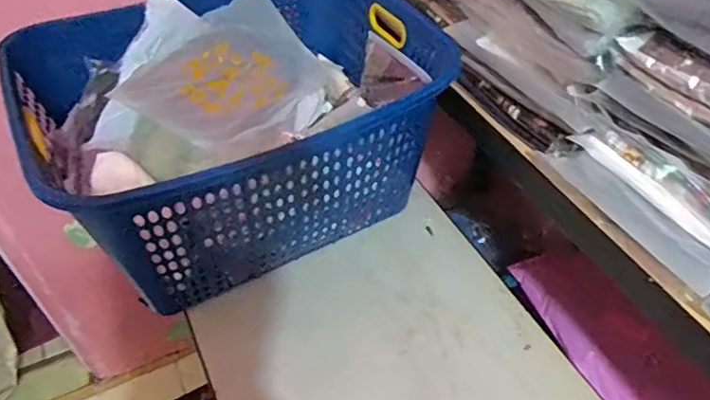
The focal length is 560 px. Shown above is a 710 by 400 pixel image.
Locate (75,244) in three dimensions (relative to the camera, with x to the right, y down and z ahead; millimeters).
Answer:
(-572, 90, 1150)

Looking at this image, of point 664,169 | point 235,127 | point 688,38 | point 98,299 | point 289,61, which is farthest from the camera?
point 98,299

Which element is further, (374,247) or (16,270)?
(16,270)

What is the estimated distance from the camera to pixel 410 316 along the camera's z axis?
2.677 feet

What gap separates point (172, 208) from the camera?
2.048 ft

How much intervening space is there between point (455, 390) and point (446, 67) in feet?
1.427

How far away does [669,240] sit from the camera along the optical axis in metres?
0.647

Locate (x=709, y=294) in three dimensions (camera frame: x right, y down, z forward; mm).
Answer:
(389, 103, 607)

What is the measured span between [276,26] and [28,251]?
680 millimetres

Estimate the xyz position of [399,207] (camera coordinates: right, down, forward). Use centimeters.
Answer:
(7.4, 1.2, 92.8)

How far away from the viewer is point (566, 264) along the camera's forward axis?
3.960 ft

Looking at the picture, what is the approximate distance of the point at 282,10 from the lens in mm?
987

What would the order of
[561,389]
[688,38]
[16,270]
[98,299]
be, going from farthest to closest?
[98,299], [16,270], [561,389], [688,38]

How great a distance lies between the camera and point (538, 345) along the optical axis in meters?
0.780

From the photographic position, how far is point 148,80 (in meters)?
0.828

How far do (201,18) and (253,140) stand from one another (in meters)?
0.258

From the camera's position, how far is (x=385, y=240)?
2.961ft

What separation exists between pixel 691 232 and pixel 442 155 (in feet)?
2.986

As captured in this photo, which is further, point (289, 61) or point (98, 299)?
point (98, 299)

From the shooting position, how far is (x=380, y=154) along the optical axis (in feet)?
2.500

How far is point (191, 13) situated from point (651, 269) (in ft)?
2.487

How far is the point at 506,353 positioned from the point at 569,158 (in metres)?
0.281

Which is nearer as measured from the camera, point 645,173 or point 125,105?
point 645,173
